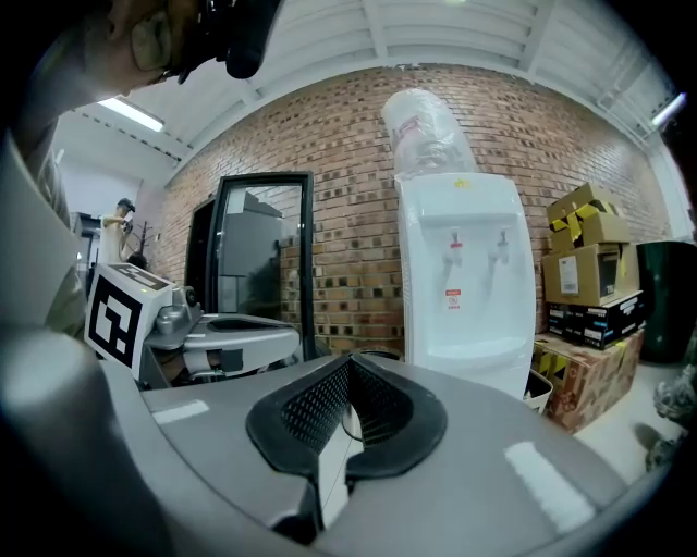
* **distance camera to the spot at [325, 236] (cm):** 83.6
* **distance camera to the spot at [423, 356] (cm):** 30.3
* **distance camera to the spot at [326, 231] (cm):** 83.6
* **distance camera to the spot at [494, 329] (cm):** 29.0
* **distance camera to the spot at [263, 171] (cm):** 100.3
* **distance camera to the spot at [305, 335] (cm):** 50.4
